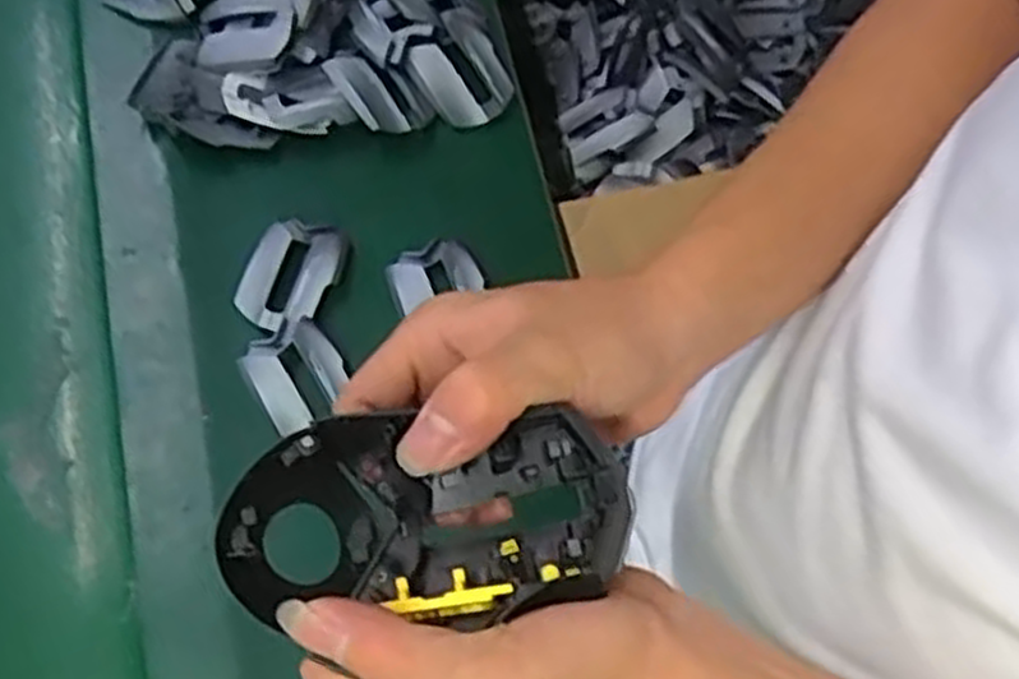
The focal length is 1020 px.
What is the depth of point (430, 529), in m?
0.293
